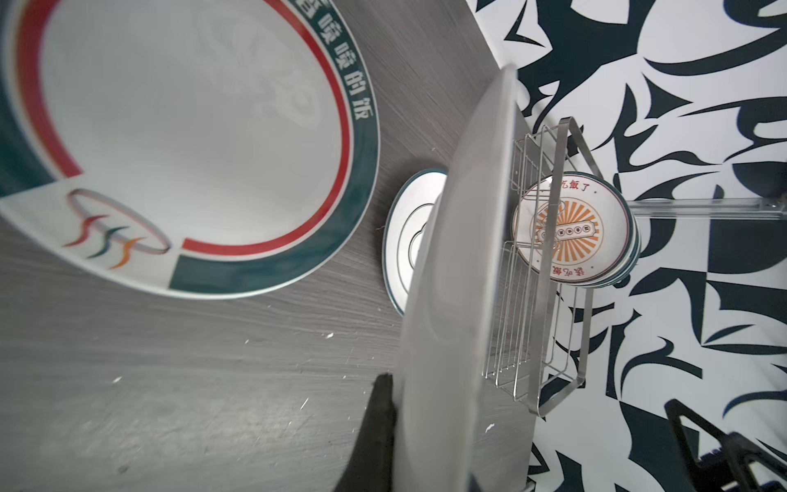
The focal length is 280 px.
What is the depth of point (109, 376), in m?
0.16
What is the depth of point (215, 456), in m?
0.20
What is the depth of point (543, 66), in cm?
48.8
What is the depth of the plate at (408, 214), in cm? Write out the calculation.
Real size ~ 13.4 cm
Edge pixels: (387, 291), (425, 170)
Size in the image = sqrt((425 - 387)**2 + (291 - 170)**2) = 127 px
Distance = focal length * real size / size in the image = 280 * 13.4 / 127 = 29.5 cm
